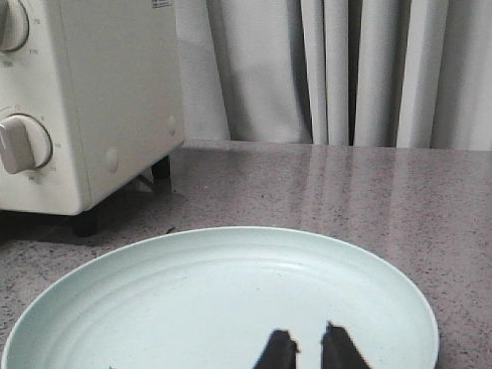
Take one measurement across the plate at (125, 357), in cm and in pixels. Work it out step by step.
Physical size ≈ 18.5 cm
Opposite edges: (3, 355), (437, 352)
Size in the image = √((437 − 3)² + (355 − 352)²) = 434 px
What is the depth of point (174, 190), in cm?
47.5
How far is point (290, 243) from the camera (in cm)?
33.0
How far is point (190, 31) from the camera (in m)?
0.613
